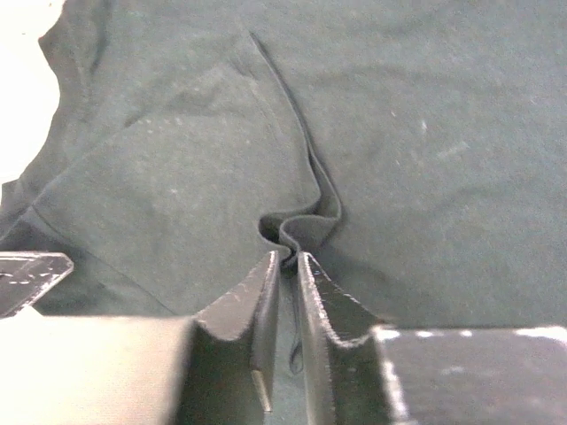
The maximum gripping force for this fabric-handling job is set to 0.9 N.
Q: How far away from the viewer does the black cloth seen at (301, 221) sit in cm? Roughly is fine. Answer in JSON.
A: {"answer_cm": 18}
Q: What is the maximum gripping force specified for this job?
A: 0.9 N
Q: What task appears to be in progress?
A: Grasping or folding a dark garment.
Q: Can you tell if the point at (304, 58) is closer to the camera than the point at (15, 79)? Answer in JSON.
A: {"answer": true}
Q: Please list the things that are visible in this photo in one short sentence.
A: The photo shows a dark cloth, the gripper's two fingers, part of a dark object at the left edge, and a patch of white surface.
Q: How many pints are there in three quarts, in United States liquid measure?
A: Six pints.
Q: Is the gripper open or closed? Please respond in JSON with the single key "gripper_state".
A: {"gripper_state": "closed"}
